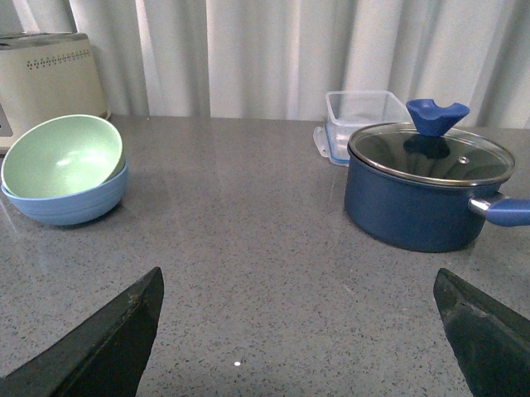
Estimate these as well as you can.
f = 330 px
**Question:** how far ahead along the gripper direction is the dark blue pot at column 419, row 193
Answer in a sentence.
**Answer:** Along the tool axis, the dark blue pot at column 419, row 193 sits beyond the tool tip by 20.4 cm.

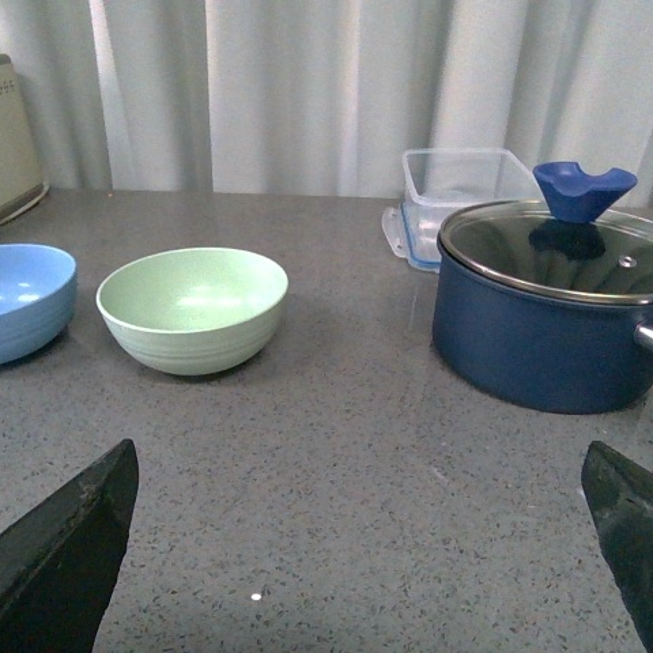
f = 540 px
**Question:** how far ahead along the gripper direction is the dark blue pot at column 563, row 320
Answer in a sentence.
**Answer:** Along the tool axis, the dark blue pot at column 563, row 320 sits beyond the tool tip by 20.2 cm.

